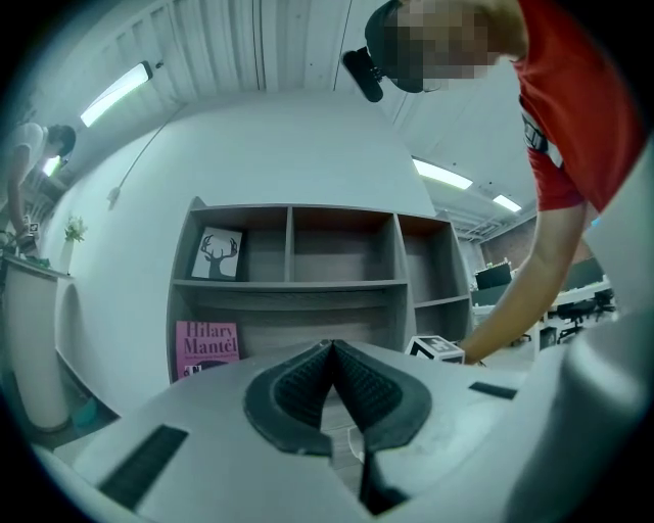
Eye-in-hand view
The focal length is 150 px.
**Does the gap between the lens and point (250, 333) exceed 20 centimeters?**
yes

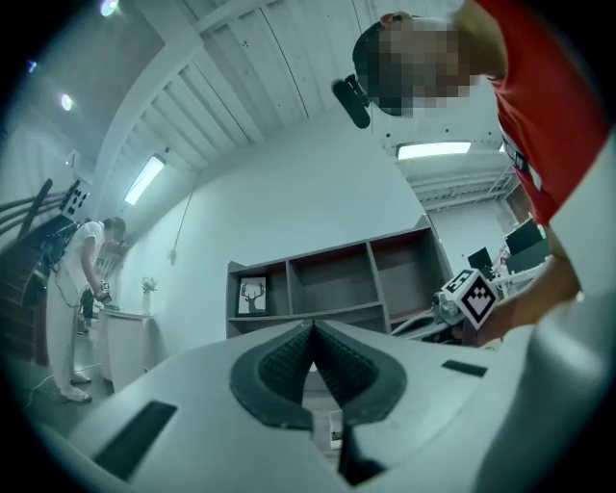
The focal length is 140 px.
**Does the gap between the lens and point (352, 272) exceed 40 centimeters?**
yes

